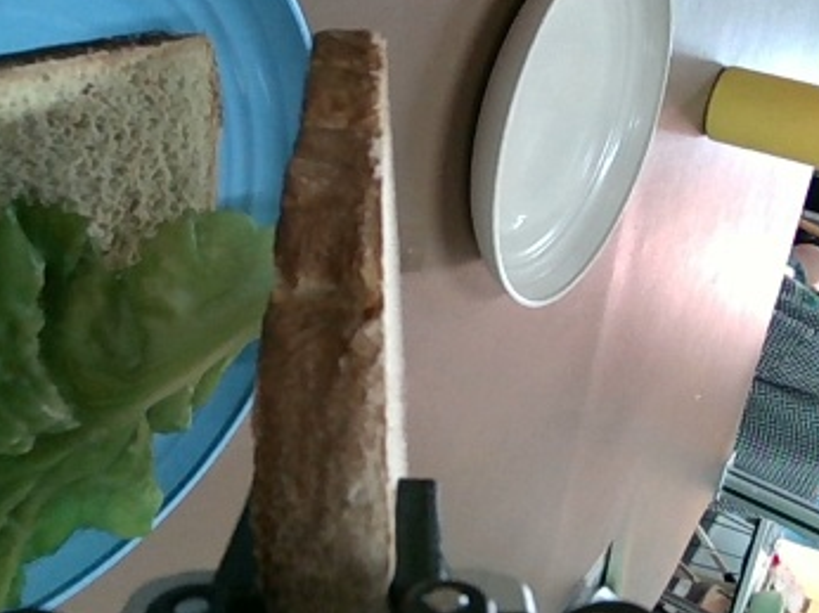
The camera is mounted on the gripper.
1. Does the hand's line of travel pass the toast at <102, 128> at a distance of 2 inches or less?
no
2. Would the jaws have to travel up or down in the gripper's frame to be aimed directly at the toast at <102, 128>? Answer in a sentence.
For pointing at the toast at <102, 128>, the required vertical shift in the gripper's frame is up.
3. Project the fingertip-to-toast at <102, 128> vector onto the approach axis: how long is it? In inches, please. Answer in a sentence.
The remaining forward travel before the fingers are even with the toast at <102, 128> is 3.2 inches.
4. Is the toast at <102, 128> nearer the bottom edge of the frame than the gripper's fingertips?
No.
